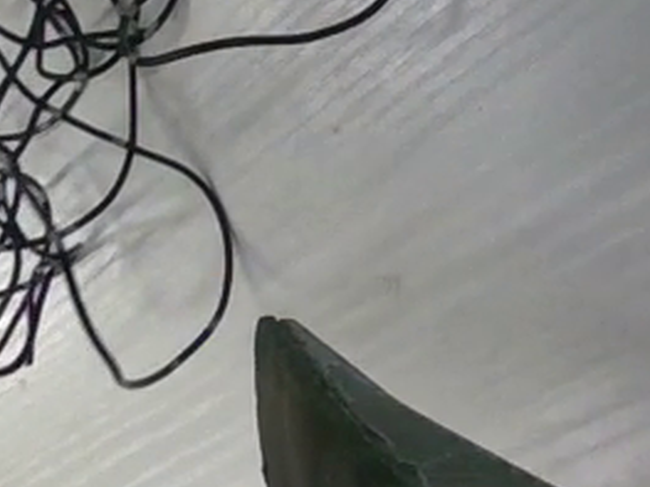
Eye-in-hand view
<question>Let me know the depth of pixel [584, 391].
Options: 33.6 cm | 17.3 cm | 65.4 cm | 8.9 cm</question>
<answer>17.3 cm</answer>
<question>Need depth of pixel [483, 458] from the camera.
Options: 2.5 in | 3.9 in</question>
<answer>3.9 in</answer>
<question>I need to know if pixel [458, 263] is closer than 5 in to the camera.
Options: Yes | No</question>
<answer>No</answer>
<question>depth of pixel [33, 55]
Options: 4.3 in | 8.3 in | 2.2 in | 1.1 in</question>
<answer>8.3 in</answer>
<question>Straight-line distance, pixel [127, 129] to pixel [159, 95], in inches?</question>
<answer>0.4 in</answer>
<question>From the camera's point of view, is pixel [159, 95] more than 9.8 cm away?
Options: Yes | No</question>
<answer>Yes</answer>
